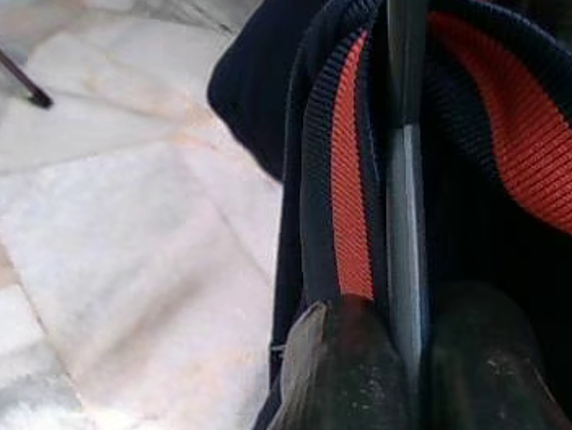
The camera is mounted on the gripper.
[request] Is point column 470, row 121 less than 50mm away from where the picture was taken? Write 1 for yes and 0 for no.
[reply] 0
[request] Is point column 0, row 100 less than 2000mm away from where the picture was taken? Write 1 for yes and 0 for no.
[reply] 1
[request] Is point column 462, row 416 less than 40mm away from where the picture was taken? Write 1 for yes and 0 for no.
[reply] 0
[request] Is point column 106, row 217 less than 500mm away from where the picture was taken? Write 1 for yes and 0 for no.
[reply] 0
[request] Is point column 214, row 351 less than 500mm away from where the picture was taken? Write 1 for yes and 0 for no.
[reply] 0
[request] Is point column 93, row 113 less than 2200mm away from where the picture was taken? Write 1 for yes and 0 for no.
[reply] 1
